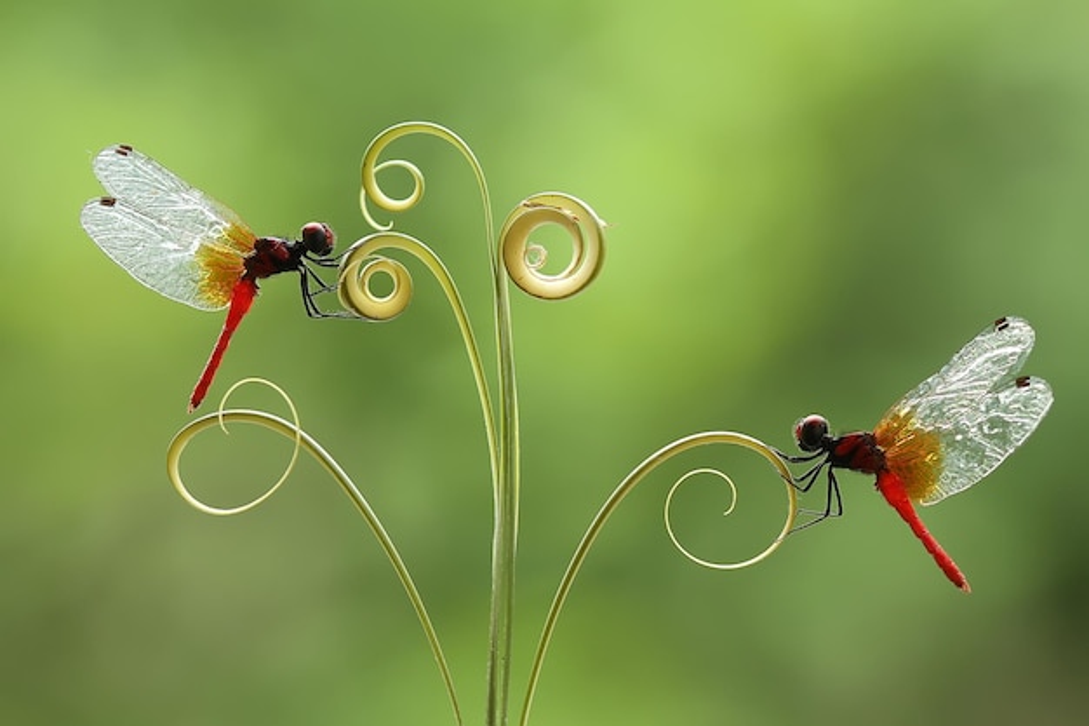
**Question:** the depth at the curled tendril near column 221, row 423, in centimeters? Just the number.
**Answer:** 21.4

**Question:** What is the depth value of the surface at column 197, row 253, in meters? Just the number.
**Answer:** 0.230

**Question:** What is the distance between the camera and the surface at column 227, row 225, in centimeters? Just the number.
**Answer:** 22.9

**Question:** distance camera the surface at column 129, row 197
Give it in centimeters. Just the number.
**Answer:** 23.5

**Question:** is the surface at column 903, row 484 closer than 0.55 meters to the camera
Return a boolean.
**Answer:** true

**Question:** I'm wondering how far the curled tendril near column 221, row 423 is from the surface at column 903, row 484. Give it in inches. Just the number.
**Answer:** 2.9

